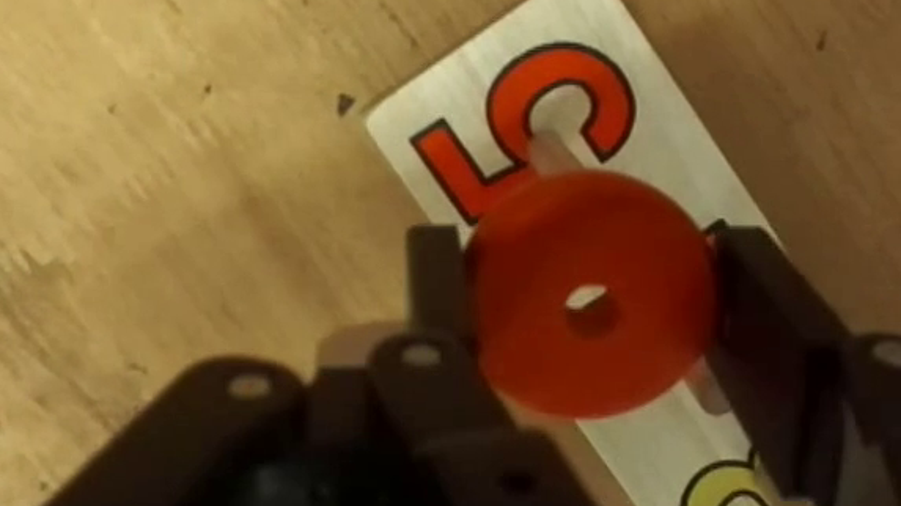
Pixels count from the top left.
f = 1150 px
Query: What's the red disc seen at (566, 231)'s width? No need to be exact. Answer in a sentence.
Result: In reality, the red disc seen at (566, 231) is 4 centimeters wide.
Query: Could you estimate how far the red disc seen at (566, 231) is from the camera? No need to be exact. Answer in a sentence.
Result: The red disc seen at (566, 231) appears at a camera distance of 16 centimeters.
